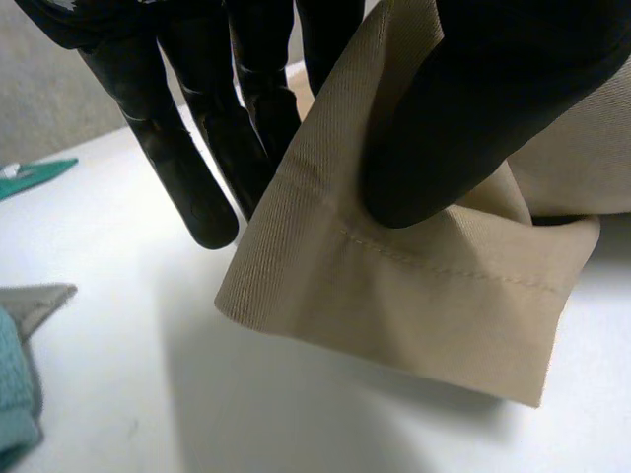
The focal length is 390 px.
Question: For the spot at (57, 187) and the spot at (125, 345), which is farther from the camera?
Answer: The spot at (57, 187)

Question: For the spot at (284, 434) and the spot at (211, 260), which is farther from the camera?
Answer: The spot at (211, 260)

Question: For the spot at (145, 309) and the spot at (311, 357), which is farther from the camera?
Answer: The spot at (145, 309)

Question: Any idea how far the spot at (311, 357) is from the spot at (284, 434)?
Answer: 30 millimetres

Question: What distance is the spot at (127, 223) from the camera at?
Answer: 292 millimetres

Question: How far is it from the spot at (127, 223) over to the spot at (57, 187)?
Answer: 202 millimetres

